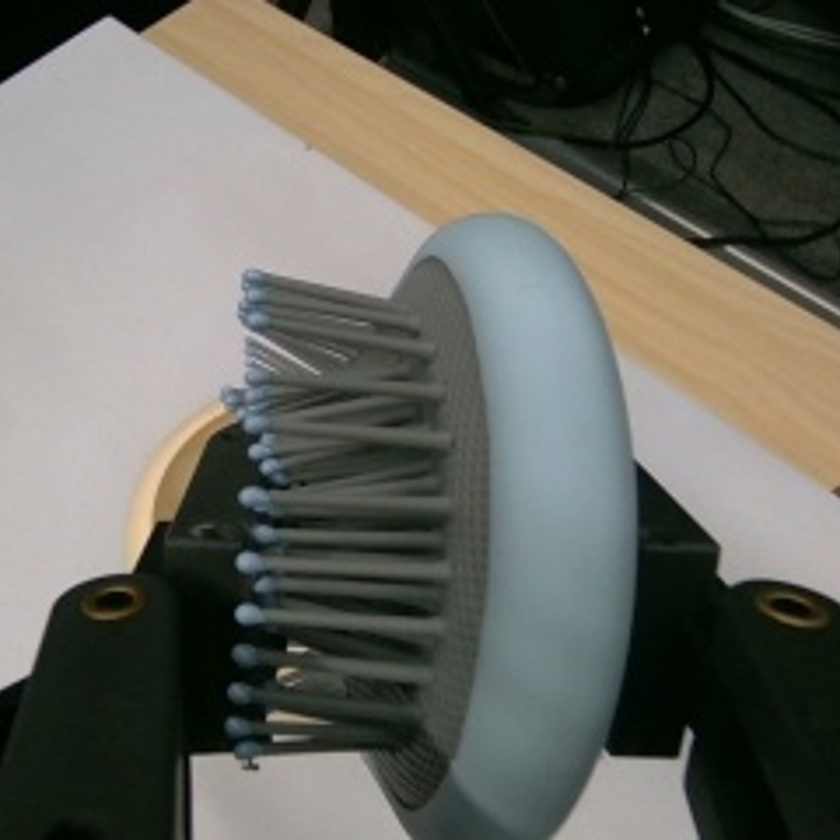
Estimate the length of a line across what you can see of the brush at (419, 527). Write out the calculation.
True size: about 3.5 cm
Edges: (255, 529), (636, 525)
Size in pixels = sqrt((636 - 255)^2 + (529 - 525)^2) = 381 px
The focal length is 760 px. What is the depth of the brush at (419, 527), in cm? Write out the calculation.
Depth = focal length * true size / size in pixels = 760 * 3.5 / 381 = 7.0 cm
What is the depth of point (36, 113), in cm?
48.5
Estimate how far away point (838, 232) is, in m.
1.217
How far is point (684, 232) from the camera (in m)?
1.253
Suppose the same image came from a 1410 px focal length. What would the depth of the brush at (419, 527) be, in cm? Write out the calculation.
Depth = focal length * true size / size in pixels = 1410 * 3.5 / 381 = 13.0 cm
